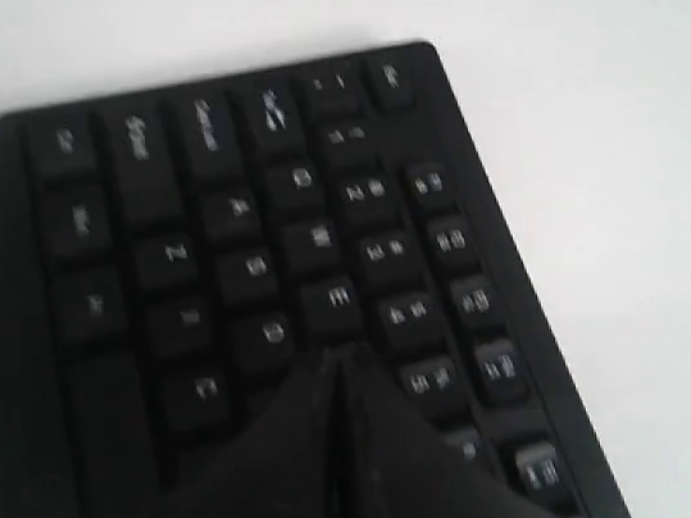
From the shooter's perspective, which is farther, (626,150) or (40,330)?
(626,150)

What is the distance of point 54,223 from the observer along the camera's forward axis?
0.533 ft

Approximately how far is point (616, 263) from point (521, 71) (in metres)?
0.077

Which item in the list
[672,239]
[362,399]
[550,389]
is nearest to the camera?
[362,399]

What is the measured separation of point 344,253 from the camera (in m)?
0.172

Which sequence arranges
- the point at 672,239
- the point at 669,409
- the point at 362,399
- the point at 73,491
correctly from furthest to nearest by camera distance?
the point at 672,239 > the point at 669,409 > the point at 73,491 > the point at 362,399

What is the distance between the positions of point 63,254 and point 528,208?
144 millimetres

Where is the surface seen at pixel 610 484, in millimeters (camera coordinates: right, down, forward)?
(66, 56, 162)

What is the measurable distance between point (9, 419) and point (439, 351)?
4.20 inches

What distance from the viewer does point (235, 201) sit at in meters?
0.170

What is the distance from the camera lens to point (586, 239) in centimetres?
21.3

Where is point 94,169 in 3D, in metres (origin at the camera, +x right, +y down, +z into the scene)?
(-0.068, -0.024, 0.168)

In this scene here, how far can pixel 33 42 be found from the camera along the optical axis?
0.201 metres

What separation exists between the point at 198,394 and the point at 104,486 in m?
0.028

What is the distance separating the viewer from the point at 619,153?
8.97 inches

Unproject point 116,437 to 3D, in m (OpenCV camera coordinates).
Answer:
(-0.054, 0.042, 0.148)

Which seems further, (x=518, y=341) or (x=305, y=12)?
(x=305, y=12)

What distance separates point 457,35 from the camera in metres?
0.232

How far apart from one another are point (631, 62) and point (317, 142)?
0.456 feet

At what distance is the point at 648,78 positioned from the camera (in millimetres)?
243

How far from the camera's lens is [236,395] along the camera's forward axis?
0.156 meters

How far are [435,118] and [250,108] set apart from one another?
55mm

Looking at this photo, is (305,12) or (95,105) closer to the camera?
(95,105)
